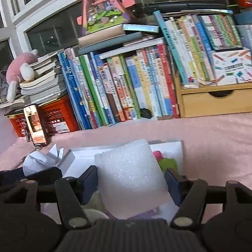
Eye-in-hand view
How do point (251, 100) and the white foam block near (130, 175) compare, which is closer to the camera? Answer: the white foam block near (130, 175)
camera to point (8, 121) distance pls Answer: Looks like 72.9 cm.
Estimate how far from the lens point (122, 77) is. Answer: Approximately 55.8 cm.
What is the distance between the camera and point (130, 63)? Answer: 54.1 cm or so.
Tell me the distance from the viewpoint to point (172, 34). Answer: Close to 46.7 cm.
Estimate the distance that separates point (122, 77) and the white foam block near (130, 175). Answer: About 46.6 cm.
